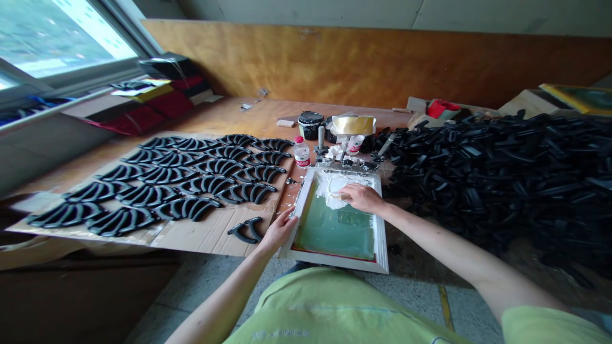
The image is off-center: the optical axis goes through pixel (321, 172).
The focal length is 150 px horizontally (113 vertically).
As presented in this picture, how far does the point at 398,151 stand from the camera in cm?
69.9

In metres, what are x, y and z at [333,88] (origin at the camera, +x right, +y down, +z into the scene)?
(0.079, -0.760, 1.022)

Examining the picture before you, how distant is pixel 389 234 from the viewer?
1.681 ft

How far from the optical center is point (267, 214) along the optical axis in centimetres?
53.7

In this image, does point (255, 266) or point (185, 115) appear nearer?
point (255, 266)

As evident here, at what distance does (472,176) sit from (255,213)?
2.721ft

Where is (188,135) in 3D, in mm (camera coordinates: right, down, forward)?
(-746, -269, 834)

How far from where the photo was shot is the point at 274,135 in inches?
33.63

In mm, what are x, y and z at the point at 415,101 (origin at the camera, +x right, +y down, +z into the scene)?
(517, -511, 821)

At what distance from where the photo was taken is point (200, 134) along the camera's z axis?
85.8cm

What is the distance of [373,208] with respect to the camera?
34.5 centimetres

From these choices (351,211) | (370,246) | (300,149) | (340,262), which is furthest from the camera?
(300,149)

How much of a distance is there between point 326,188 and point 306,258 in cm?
25.1

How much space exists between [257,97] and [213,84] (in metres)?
0.347

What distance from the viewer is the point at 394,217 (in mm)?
324

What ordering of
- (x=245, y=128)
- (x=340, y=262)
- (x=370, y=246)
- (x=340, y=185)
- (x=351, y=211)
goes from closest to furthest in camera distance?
(x=340, y=262) → (x=370, y=246) → (x=351, y=211) → (x=340, y=185) → (x=245, y=128)

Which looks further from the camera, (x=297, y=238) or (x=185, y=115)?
(x=185, y=115)

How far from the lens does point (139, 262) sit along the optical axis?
3.052ft

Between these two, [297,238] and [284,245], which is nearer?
[284,245]

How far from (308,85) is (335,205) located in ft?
3.585

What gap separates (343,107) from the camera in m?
1.083

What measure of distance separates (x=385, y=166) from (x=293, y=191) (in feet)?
1.501

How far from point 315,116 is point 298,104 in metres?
0.516
